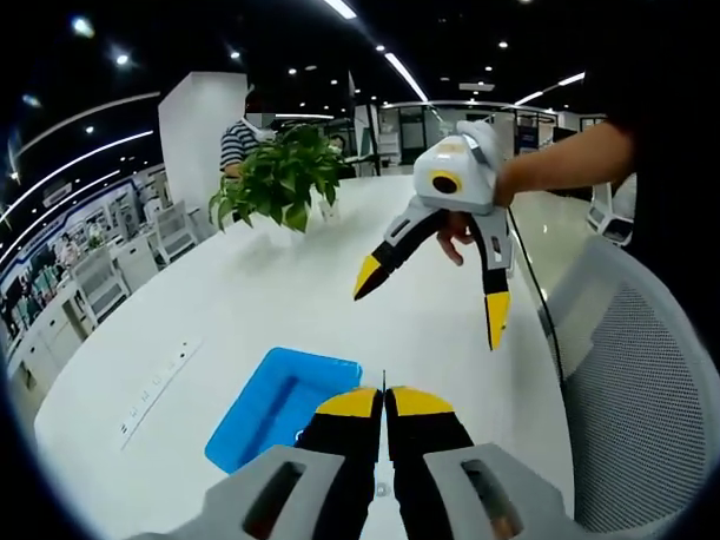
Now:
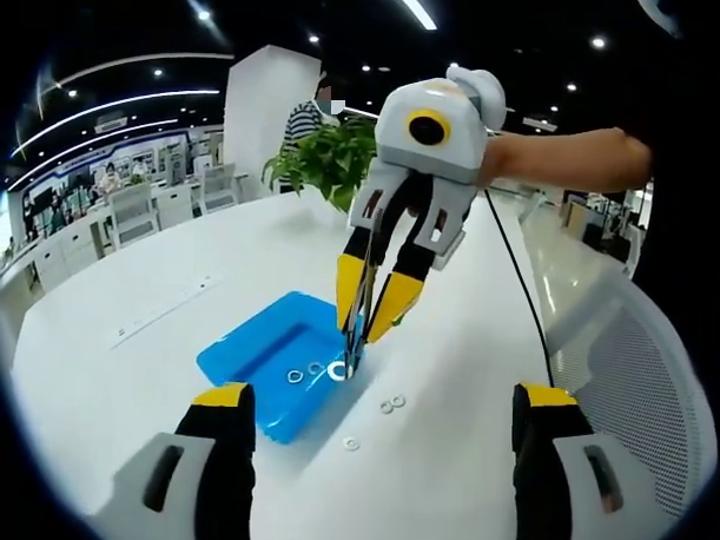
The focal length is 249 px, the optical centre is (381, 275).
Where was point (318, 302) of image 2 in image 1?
[301, 354]
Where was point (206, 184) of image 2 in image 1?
[161, 229]
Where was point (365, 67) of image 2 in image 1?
[292, 70]
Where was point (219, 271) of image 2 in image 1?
[194, 333]
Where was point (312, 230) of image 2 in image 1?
[274, 258]
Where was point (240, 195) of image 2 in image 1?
[197, 230]
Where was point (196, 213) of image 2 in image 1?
[159, 262]
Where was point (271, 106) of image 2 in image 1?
[206, 133]
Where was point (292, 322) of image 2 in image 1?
[282, 379]
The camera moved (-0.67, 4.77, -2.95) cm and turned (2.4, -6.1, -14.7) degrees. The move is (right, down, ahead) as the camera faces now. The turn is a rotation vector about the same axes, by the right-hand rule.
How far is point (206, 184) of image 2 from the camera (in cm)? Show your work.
In image 1: (161, 229)
Lens distortion: too large to triangulate
Depth by eye ≈ 204.3 cm
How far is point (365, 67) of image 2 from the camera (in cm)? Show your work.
In image 1: (292, 70)
Lens distortion: too large to triangulate
Depth by eye ≈ 309.4 cm
